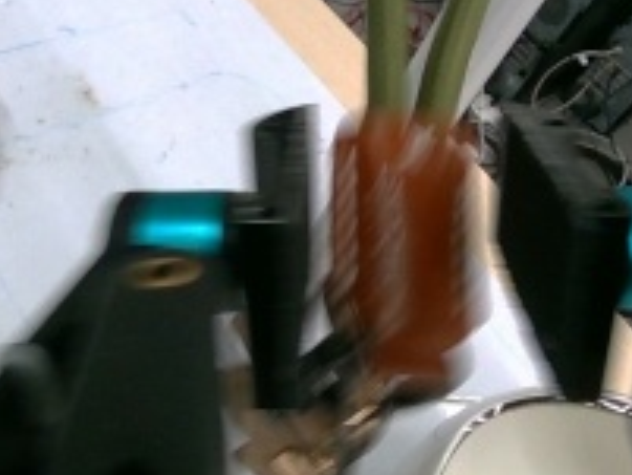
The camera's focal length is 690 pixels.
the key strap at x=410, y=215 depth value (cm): 10
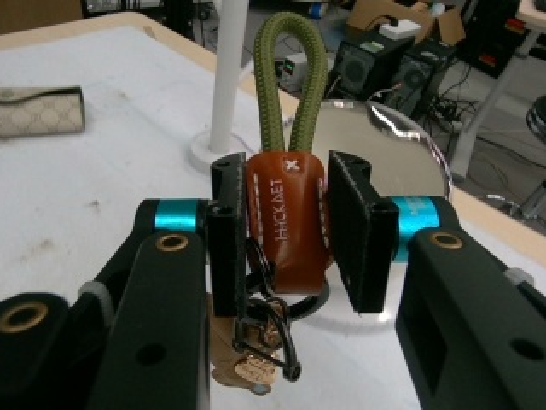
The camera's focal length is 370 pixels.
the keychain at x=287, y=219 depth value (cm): 10
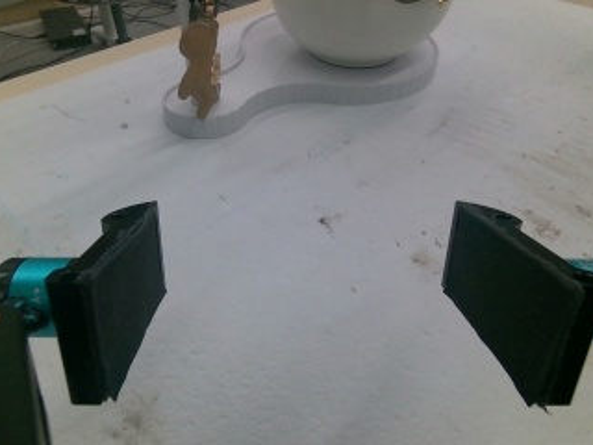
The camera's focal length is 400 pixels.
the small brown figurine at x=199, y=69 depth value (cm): 24
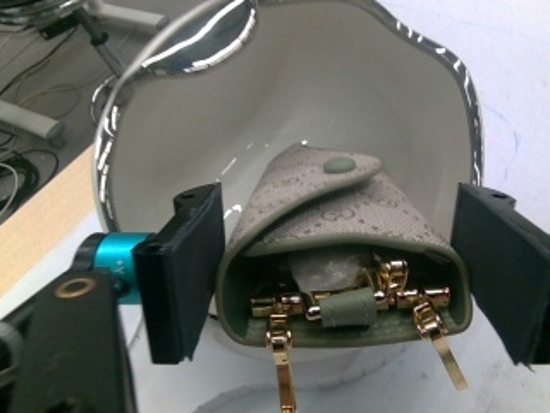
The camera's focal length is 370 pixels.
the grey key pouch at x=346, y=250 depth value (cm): 8
